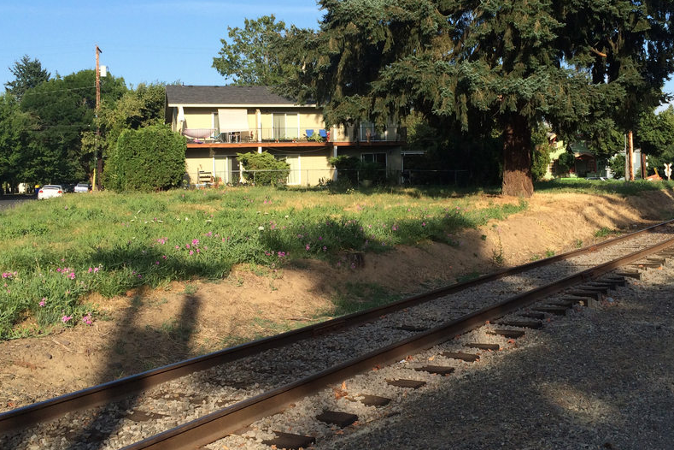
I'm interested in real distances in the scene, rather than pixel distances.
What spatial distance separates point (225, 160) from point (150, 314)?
126 feet

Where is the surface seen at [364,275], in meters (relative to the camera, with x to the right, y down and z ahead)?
(0.49, 0.88, 12.35)

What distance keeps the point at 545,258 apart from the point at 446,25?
9.18m

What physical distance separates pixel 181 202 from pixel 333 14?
8.22 meters

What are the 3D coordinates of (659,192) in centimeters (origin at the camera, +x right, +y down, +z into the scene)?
(1646, -168, 3518)

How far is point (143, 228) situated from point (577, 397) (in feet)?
37.8

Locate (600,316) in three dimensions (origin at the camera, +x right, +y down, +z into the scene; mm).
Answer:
(3457, 1202, 9049)

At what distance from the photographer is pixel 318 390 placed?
20.4 feet

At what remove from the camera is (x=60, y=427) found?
553 cm

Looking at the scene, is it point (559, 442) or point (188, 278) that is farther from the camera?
point (188, 278)

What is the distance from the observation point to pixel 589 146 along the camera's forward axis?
182ft

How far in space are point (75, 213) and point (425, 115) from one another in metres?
11.1

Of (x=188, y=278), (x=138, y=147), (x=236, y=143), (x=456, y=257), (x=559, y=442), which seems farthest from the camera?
(x=236, y=143)

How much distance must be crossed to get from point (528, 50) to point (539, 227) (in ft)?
17.6

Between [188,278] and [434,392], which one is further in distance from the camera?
[188,278]

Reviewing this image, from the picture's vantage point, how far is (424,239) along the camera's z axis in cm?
1492

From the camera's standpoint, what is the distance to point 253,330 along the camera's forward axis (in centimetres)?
912

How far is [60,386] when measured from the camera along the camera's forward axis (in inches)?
266

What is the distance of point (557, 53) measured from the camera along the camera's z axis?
2221 cm

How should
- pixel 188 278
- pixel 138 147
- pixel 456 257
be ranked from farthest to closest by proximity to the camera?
pixel 138 147, pixel 456 257, pixel 188 278

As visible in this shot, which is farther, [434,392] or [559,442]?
[434,392]

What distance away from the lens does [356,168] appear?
41.7 meters

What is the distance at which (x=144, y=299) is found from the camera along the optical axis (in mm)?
9556
